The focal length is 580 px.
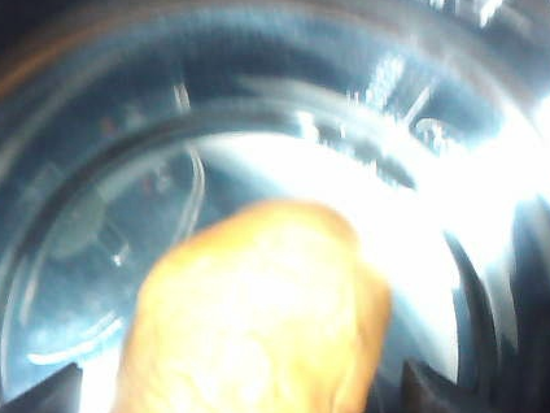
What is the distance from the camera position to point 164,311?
99 mm

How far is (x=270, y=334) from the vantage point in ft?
0.313

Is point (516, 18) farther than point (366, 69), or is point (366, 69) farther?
point (366, 69)

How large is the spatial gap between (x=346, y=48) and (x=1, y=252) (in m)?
0.109

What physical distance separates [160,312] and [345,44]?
87 mm

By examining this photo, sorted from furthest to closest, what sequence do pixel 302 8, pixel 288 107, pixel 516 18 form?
pixel 288 107 > pixel 302 8 > pixel 516 18

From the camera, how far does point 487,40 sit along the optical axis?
13.2 cm

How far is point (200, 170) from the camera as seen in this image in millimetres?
171

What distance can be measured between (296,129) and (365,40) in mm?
32

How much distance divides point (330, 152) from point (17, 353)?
10.6cm

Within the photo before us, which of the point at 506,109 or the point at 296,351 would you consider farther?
the point at 506,109

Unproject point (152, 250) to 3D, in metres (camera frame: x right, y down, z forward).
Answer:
(-0.035, 0.013, 0.168)

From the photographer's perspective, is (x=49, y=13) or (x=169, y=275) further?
(x=49, y=13)

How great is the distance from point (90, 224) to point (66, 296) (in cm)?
2.2

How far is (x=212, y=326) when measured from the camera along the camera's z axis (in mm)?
96

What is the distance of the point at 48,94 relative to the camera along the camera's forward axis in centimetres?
15.6

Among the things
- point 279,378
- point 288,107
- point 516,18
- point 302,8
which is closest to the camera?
point 279,378

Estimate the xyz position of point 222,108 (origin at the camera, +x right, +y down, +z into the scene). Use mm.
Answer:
(-15, -28, 169)

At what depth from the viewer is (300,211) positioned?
10.9 cm

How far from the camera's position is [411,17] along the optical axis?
13.9 centimetres

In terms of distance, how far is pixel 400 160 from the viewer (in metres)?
0.164

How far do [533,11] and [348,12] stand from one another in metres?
0.042

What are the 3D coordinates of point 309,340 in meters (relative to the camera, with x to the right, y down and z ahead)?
(0.006, 0.022, 0.096)
